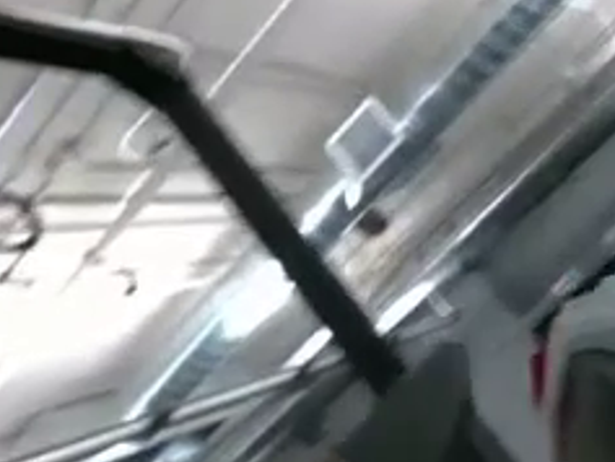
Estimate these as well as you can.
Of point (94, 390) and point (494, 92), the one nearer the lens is point (494, 92).
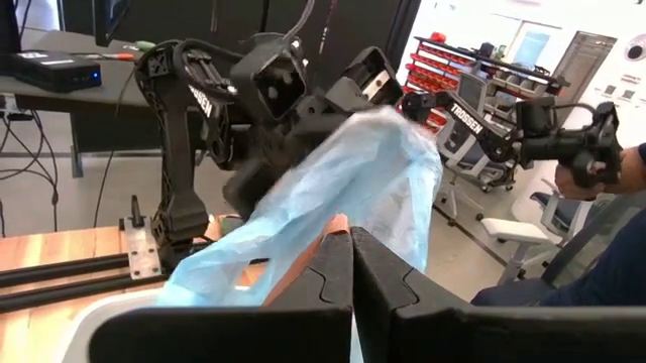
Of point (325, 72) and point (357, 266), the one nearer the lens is point (357, 266).
